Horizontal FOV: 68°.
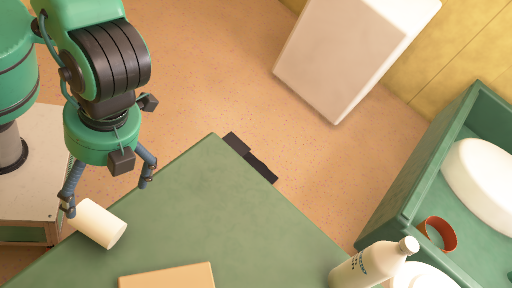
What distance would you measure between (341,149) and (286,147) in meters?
0.417

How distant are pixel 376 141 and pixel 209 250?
2.113m

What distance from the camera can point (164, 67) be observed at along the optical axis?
8.038 ft

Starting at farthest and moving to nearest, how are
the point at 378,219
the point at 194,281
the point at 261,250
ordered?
the point at 378,219
the point at 261,250
the point at 194,281

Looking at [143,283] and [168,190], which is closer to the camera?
[143,283]

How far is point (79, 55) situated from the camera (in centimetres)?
39.5

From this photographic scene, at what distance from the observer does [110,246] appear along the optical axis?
31.72 inches

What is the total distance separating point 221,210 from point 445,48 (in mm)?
2443

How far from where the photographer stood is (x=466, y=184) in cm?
231.9

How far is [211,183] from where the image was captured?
999 millimetres

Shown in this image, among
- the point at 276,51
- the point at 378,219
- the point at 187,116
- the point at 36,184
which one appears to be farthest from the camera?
the point at 276,51

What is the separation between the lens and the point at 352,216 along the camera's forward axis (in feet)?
7.511

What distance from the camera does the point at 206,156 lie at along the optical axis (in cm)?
104.1

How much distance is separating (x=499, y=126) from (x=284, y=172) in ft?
5.378

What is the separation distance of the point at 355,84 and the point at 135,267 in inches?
75.36

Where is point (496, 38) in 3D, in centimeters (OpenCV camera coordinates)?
(158.7, -69.6, 251.8)

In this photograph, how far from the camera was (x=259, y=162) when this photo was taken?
2247mm

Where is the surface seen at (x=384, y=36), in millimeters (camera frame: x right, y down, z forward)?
(716, -599, 2126)

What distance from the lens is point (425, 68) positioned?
2.897 meters

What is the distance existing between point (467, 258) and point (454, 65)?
1.390 meters

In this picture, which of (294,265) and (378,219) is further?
(378,219)

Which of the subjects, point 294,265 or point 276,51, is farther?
point 276,51

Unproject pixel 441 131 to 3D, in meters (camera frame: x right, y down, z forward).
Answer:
(1.145, -0.077, 2.356)
